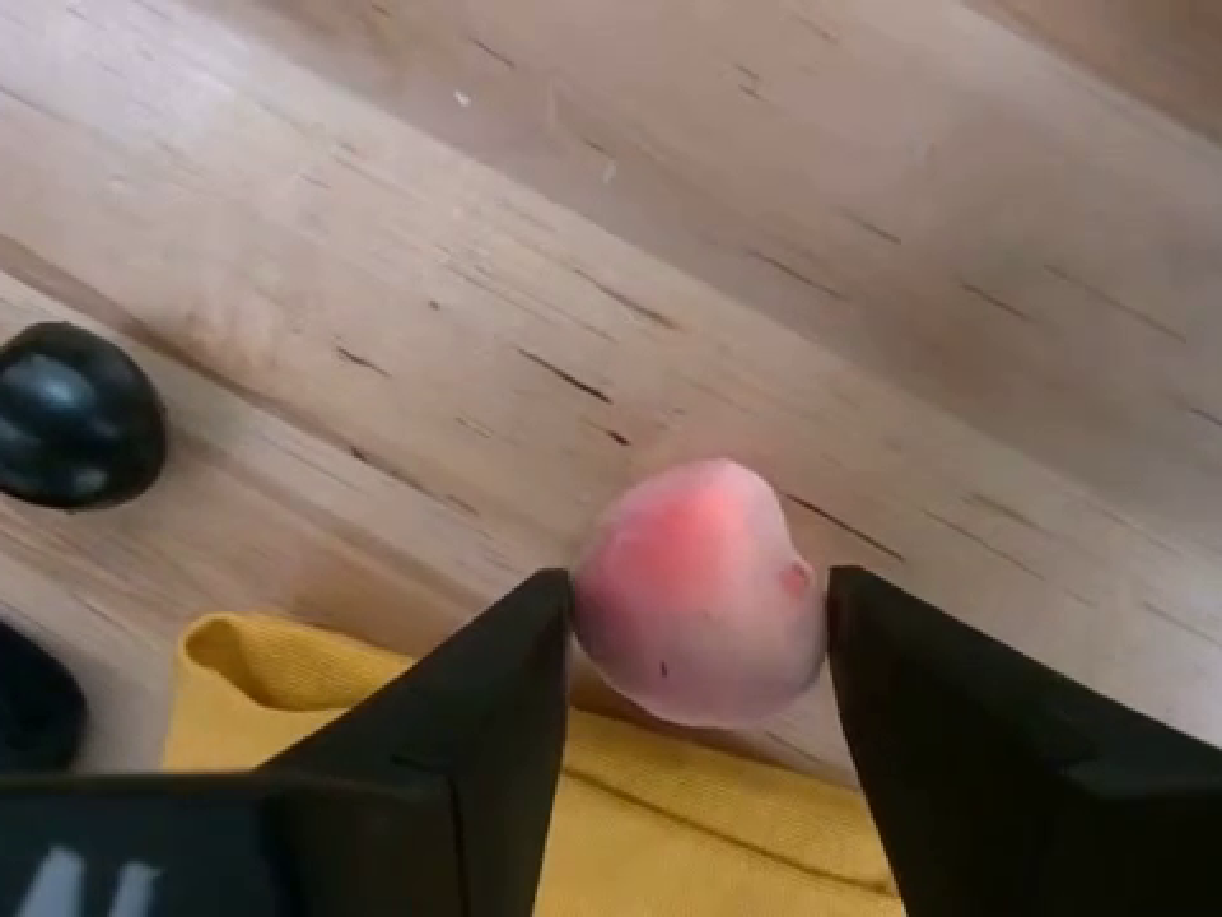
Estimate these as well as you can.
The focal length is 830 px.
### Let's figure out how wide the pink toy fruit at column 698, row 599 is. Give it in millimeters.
My estimate is 29 mm.

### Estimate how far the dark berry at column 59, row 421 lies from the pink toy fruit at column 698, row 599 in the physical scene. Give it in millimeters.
It's about 86 mm.

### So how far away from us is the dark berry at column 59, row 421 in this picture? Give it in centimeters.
I'd estimate 11 cm.

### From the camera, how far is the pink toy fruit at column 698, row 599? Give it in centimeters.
Roughly 10 cm.

